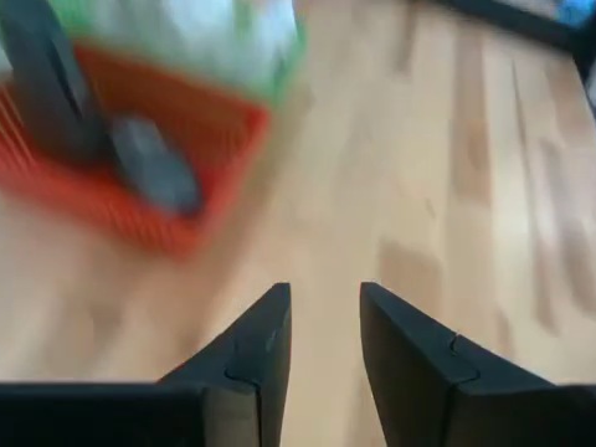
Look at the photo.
State how much farther from the camera point x=412, y=90 is than point x=73, y=365.
1: 15.5 inches
2: 9.1 inches
3: 26.2 inches
4: 44.3 inches

2

State how much farther from the camera point x=308, y=185 is than point x=37, y=309.
1: 2.1 inches
2: 3.9 inches

2

State how much farther from the camera point x=569, y=153 is than point x=284, y=75.
1: 1.2 inches
2: 5.7 inches
3: 2.7 inches
4: 12.2 inches

2

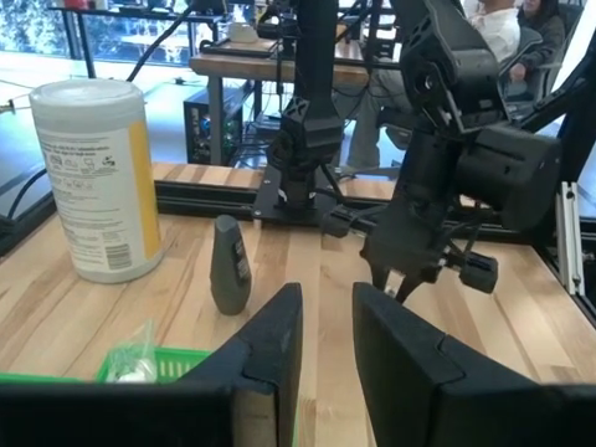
State how much farther from the camera point x=191, y=104 is than point x=451, y=98.
1: 236.8 inches
2: 80.2 inches
3: 137.8 inches

2

State how much farther from the camera point x=20, y=327 is than point x=513, y=196.
1: 4.0 inches
2: 6.7 inches
3: 11.3 inches

1

